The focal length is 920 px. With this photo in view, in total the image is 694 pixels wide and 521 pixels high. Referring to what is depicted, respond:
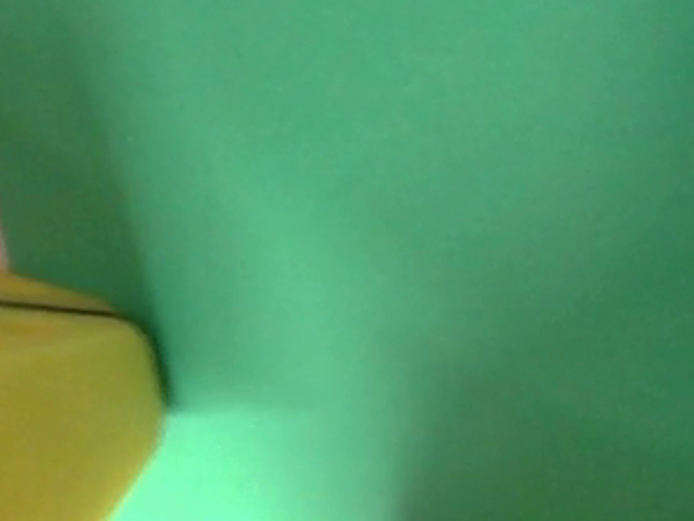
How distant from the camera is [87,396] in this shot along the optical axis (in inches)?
3.60

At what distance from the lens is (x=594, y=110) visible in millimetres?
70

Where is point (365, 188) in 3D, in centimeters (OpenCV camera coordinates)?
(0.2, -0.6, 8.2)

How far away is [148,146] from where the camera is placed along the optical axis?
3.68 inches

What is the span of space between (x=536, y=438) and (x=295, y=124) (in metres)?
0.036

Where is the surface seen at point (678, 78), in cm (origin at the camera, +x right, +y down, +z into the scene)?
(2.4, -1.3, 6.6)

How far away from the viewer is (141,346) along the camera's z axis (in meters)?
0.100

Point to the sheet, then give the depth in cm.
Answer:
(419, 101), 7.7 cm

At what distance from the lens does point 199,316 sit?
0.098m

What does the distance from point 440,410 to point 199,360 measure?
2.9 centimetres

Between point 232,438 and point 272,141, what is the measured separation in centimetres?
3.6

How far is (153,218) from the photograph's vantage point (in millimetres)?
97

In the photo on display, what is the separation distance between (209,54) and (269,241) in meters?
0.018

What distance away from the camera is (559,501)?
8.2 cm

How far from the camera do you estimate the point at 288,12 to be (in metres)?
0.080

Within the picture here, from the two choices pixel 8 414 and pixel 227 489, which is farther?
pixel 227 489

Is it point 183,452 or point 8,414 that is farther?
point 183,452

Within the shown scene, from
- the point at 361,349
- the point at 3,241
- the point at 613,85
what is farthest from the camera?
the point at 3,241
